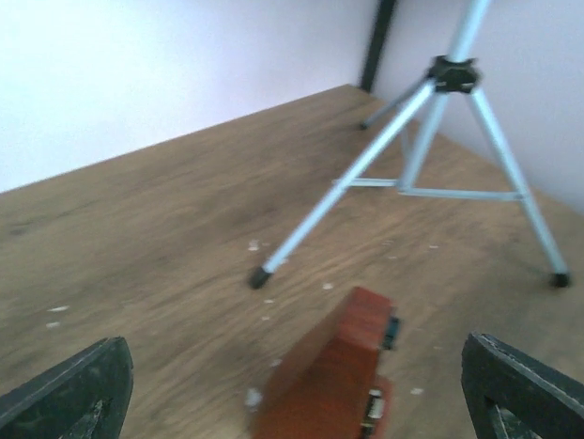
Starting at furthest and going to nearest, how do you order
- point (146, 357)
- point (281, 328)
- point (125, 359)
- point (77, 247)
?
point (77, 247) → point (281, 328) → point (146, 357) → point (125, 359)

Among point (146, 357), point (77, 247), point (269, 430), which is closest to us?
point (269, 430)

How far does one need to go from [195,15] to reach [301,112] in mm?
281

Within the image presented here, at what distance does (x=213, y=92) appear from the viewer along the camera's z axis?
0.656 metres

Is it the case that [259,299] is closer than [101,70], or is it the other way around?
[259,299]

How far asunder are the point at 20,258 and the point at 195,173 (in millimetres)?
260

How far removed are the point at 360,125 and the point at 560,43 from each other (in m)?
0.349

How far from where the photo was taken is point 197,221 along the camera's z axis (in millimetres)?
517

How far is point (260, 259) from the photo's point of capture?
479 mm

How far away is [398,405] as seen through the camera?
0.364 metres

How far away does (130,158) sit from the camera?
60.3 centimetres

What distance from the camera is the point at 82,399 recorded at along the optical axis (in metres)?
0.073

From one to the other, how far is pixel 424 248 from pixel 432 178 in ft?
0.584

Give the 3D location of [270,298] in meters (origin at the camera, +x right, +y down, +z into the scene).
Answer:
(-0.025, 0.094, 0.439)

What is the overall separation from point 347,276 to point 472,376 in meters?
0.389

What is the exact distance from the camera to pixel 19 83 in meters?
0.462

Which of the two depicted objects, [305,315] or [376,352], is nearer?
[376,352]

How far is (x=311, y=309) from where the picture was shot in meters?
0.434

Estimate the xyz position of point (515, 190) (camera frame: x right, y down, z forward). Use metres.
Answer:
(0.276, -0.036, 0.447)

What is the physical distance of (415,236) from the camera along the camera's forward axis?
53.9 centimetres

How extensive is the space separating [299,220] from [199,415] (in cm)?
28.6

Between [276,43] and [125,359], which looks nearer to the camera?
[125,359]

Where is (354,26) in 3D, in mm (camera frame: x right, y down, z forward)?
(134, -412, 787)
